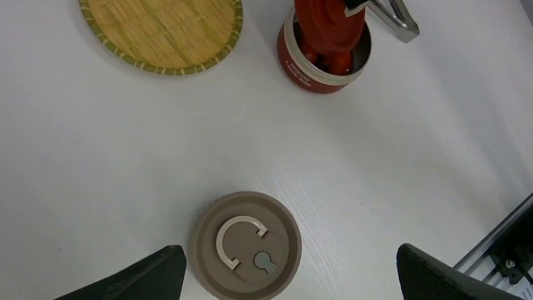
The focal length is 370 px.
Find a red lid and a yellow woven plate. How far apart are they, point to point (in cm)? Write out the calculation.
Red lid: pixel (331, 31), depth ≈ 40.6 cm
Yellow woven plate: pixel (170, 26), depth ≈ 42.5 cm
Gap in the image plane ≈ 18.6 cm
Depth gap = 42.5 - 40.6 = 1.9 cm
Distance = √(gap in the image plane² + depth gap²) = √(18.6² + 1.9²) = 18.7 cm
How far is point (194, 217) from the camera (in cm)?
41.8
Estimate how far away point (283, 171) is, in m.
0.462
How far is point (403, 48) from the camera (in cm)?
55.3
